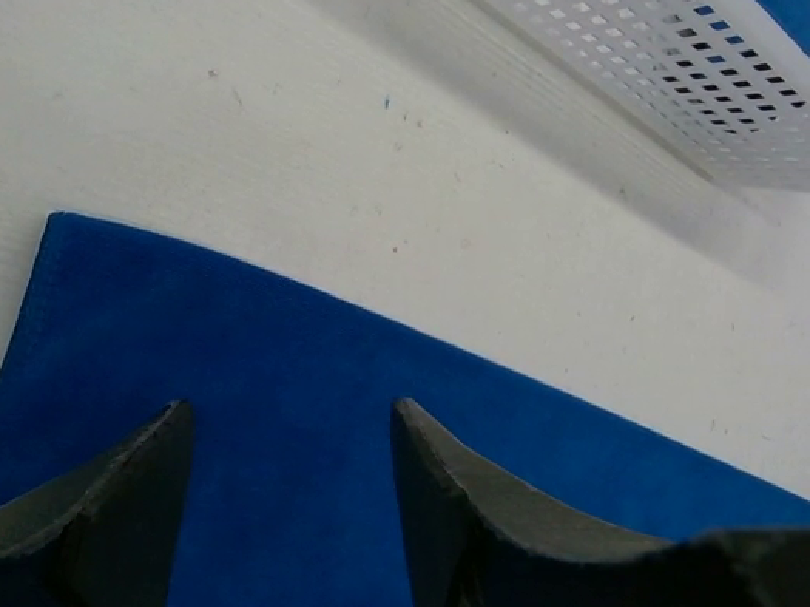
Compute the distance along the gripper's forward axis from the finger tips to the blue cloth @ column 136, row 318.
5.3 cm from the fingertips.
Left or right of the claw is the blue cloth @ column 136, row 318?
That's left.
